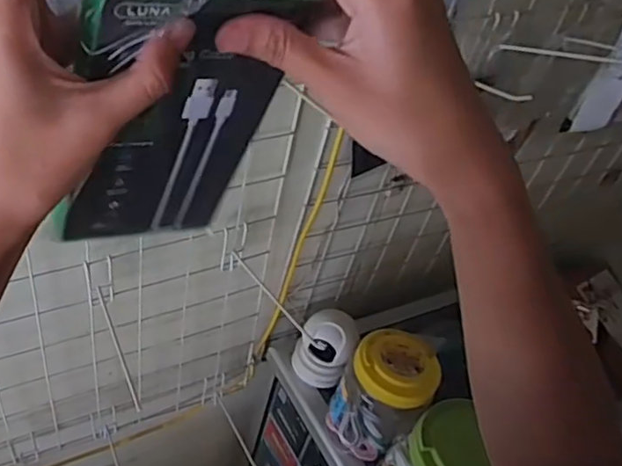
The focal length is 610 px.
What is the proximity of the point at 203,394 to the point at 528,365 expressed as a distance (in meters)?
0.66

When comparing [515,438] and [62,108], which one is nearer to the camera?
[62,108]

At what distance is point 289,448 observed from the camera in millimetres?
906

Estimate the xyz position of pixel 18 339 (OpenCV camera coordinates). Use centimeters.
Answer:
(-33.6, 12.2, 65.7)

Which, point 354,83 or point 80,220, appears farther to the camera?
point 80,220

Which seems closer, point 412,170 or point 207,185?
point 412,170

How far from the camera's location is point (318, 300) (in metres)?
0.94

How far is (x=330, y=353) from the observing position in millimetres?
786

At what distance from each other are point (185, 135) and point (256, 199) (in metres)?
0.45

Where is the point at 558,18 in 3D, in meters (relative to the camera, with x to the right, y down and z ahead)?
(0.266, -0.235, 0.749)

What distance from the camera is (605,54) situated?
79.3cm

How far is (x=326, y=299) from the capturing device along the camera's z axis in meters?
0.96

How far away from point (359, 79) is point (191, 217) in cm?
14.4

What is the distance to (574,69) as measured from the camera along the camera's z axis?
0.79 meters

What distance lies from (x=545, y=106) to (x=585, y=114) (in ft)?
0.24

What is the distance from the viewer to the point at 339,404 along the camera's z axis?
0.77 m

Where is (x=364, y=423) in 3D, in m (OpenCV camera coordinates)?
(0.062, 0.236, 0.767)

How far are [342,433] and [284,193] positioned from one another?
1.013 ft

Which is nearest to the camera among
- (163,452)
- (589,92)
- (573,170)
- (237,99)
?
(237,99)

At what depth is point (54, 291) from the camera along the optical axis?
2.097ft

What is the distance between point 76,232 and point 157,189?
49 millimetres

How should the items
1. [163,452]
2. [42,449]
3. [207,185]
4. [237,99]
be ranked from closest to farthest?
[237,99], [207,185], [42,449], [163,452]

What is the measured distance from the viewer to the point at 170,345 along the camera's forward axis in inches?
32.90
